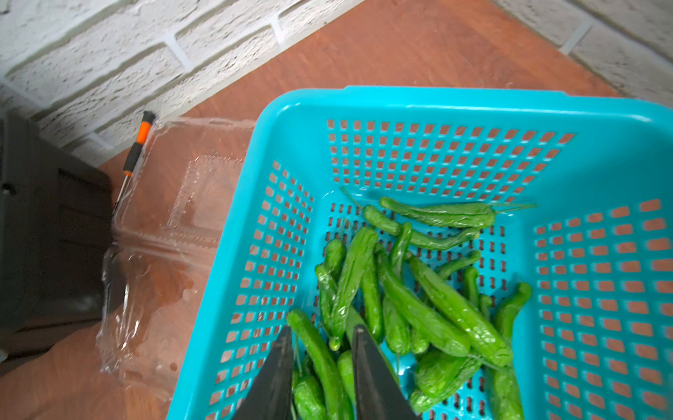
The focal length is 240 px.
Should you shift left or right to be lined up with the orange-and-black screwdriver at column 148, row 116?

I'd say left.

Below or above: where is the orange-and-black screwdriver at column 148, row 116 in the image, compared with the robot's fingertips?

The orange-and-black screwdriver at column 148, row 116 appears above the robot's fingertips in the image.

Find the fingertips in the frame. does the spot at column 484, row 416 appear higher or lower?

The spot at column 484, row 416 is lower in the frame.

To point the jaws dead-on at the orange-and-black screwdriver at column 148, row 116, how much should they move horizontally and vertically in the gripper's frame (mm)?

Go 269 millimetres left and 47 millimetres up.

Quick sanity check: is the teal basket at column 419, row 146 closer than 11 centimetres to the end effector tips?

No

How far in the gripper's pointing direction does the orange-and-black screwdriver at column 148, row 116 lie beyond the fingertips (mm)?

302 millimetres forward.

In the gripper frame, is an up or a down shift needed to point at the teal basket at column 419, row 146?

Move up.

